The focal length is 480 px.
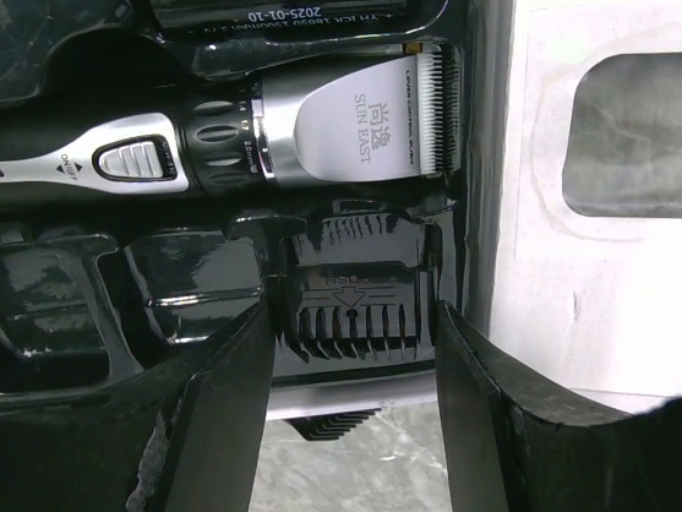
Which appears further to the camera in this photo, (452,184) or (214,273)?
(214,273)

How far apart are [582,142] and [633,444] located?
0.183 m

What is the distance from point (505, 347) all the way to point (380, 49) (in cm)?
10.8

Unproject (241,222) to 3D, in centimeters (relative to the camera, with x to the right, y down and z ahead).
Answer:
(-3.1, -1.1, 15.6)

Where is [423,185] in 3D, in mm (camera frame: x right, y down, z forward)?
(28, -24, 162)

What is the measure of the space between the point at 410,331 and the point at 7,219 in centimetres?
13.7

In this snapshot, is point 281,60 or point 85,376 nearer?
point 281,60

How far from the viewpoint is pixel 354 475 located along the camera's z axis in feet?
0.997

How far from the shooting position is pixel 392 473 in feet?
0.996

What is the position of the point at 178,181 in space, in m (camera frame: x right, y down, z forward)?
(-0.049, -0.022, 0.149)

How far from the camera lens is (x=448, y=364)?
0.119m

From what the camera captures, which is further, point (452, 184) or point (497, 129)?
point (452, 184)

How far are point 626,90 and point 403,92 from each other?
10.2 centimetres

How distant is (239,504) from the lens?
0.111 m

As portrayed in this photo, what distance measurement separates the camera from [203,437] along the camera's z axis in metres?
0.089

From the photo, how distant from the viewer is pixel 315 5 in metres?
0.122

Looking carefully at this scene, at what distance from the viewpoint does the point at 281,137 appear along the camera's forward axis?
5.62 inches

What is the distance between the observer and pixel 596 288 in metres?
0.148

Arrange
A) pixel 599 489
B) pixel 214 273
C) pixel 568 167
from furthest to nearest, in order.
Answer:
pixel 214 273 > pixel 568 167 > pixel 599 489

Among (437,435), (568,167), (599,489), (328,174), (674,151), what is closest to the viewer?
(599,489)

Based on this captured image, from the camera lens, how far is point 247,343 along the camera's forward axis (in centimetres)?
11.8

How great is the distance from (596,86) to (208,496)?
0.627ft

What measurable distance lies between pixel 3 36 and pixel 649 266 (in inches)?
7.47
